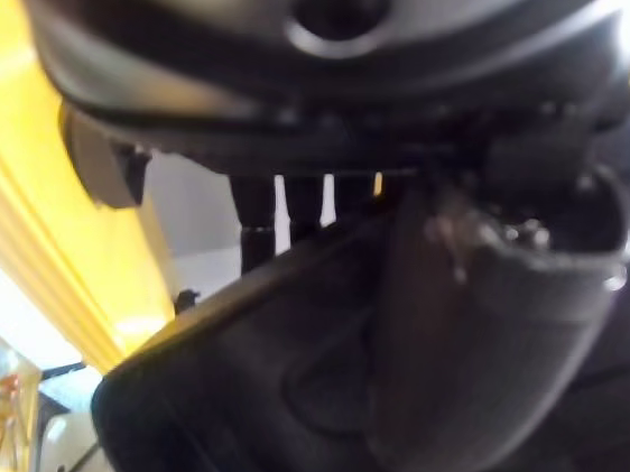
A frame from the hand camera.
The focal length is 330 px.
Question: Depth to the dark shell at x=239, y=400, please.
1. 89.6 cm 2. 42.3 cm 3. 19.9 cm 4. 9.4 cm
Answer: 4. 9.4 cm

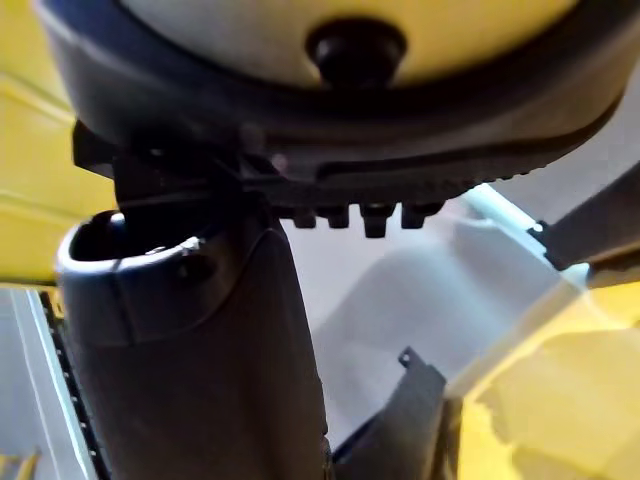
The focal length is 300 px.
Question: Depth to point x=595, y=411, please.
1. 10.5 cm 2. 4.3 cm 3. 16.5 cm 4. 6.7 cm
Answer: 1. 10.5 cm

